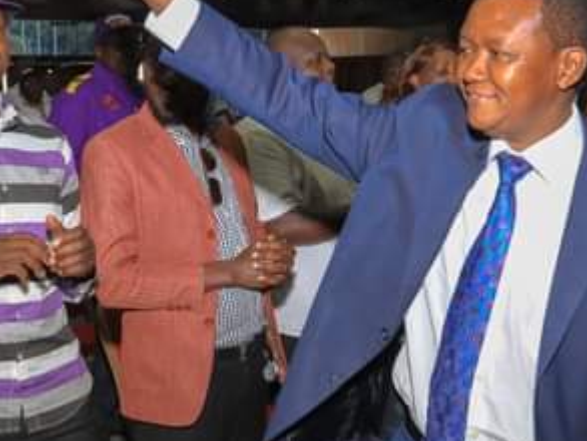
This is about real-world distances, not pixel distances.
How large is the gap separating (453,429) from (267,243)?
2.66 feet

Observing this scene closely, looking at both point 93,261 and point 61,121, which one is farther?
point 61,121

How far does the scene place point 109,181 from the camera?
2.67m

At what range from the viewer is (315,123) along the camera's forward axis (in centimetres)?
197

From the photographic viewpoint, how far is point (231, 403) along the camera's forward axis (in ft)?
9.34

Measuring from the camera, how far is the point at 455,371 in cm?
193

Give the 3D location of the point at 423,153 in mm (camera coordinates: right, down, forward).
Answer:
(249, -126, 1962)

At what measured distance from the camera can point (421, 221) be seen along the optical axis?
193 centimetres

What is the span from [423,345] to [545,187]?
0.40 metres

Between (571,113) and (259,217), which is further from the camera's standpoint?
(259,217)

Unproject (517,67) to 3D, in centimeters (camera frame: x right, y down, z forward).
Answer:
(39, -27, 182)

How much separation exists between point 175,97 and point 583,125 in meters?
1.19

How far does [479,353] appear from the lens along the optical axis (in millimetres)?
1917

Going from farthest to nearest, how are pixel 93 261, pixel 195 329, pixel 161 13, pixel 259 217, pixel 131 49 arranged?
pixel 131 49, pixel 259 217, pixel 195 329, pixel 93 261, pixel 161 13

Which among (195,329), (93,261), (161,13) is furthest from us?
(195,329)

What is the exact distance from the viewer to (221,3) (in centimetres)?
1352

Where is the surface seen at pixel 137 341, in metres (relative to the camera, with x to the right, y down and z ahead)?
(-0.43, 0.33, 2.77)

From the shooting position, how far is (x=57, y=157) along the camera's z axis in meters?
2.54

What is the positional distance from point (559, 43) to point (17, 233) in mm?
1212

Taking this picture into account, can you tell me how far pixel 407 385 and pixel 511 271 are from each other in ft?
1.19

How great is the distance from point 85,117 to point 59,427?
106 inches

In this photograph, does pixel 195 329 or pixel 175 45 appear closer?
pixel 175 45

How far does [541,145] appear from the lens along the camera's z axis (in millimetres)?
1943
